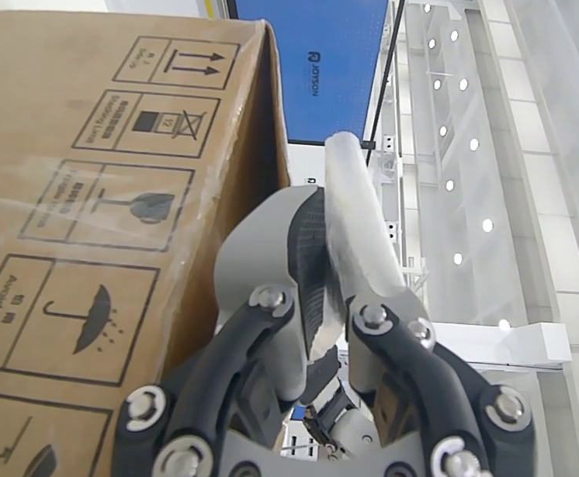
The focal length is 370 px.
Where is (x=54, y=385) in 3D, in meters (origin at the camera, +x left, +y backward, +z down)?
(0.060, -0.099, 0.037)

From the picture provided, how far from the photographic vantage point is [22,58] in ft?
0.556

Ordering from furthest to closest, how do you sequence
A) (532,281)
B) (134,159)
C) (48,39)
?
(532,281) > (48,39) > (134,159)

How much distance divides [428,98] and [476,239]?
488.3cm

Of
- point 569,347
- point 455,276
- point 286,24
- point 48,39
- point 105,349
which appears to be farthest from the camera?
point 455,276

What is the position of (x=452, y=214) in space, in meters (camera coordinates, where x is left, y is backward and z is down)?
(-4.570, -9.998, -0.669)

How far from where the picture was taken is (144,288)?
11.2 cm

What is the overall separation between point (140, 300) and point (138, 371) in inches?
0.77

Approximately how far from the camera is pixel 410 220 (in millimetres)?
10029

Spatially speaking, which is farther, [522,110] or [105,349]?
[522,110]

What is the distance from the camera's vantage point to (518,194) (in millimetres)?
8489

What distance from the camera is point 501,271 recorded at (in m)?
8.497

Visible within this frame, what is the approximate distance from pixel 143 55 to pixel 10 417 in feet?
0.480

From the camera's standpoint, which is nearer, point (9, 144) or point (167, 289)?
point (167, 289)

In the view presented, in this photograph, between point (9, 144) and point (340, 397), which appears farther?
point (340, 397)

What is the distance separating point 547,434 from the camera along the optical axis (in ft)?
23.094

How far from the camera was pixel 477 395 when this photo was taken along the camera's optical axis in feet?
0.231

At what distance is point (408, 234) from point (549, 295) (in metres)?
3.656

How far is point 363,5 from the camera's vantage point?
2.100 metres

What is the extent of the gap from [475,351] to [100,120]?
8.254 meters

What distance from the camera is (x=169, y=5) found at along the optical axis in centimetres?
166.3

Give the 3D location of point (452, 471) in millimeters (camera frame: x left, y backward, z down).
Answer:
(-28, -62, 41)

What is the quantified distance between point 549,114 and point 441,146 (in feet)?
9.596
